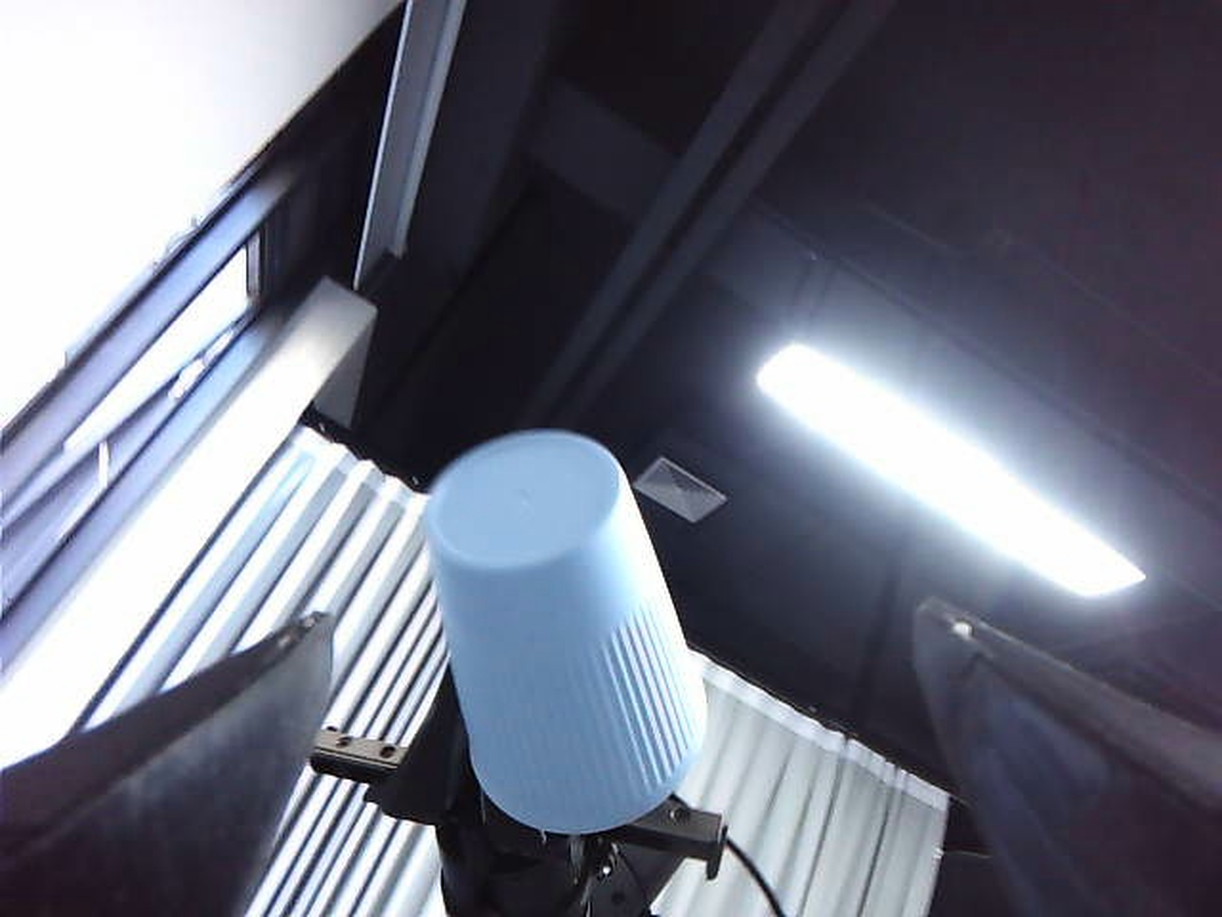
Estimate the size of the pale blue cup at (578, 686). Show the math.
Real span ≈ 12.4 cm
Endpoints: (523, 432), (609, 826)
Span in pixels = √((609 − 523)² + (826 − 432)²) = 403 px
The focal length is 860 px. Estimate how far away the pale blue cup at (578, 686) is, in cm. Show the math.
Depth = focal length × real span / span in pixels = 860 × 12.4 / 403 = 26.5 cm
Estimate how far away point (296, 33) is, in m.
1.527
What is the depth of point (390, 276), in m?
3.667
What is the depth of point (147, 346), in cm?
244.5
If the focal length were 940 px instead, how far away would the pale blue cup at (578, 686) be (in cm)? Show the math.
Depth = focal length × real span / span in pixels = 940 × 12.4 / 403 = 28.9 cm
